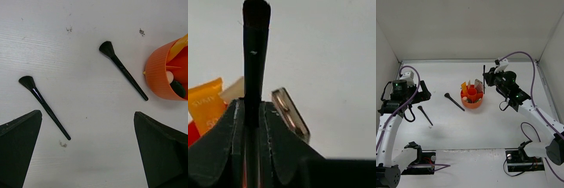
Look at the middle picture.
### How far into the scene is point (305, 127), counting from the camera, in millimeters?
287 mm

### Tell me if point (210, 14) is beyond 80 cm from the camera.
nope

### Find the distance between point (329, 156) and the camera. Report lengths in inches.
16.9 in

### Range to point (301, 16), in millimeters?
538 mm

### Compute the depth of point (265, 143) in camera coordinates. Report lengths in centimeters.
10.0 cm

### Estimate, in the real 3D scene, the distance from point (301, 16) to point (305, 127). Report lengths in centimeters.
29.3 cm

